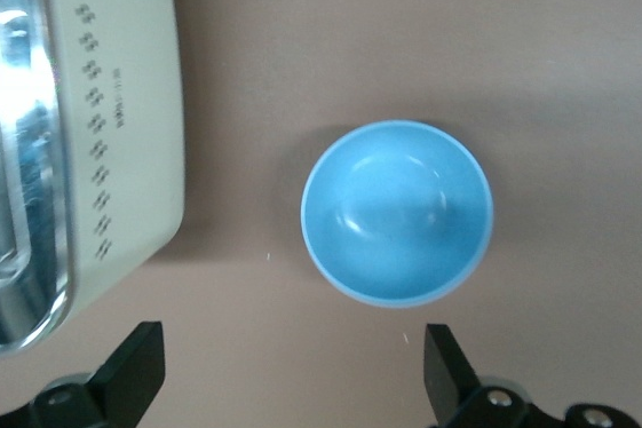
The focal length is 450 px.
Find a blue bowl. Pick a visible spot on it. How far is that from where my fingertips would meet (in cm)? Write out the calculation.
Where the fingertips would meet: pixel (293, 350), depth ≈ 16.4 cm
Blue bowl: pixel (398, 205), depth ≈ 35.1 cm
Forward = object depth − fingertip depth = 35.1 − 16.4 = 18.7 cm
Right of the fingertips ≈ 7.1 cm
Down from the fingertips ≈ -4.4 cm
Total distance = √(forward² + right² + down²) = √(18.7² + 7.1² + (-4.4)²) = 20.5 cm
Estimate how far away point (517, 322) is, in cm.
37.7
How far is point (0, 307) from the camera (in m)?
0.20
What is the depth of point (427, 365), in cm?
14.7
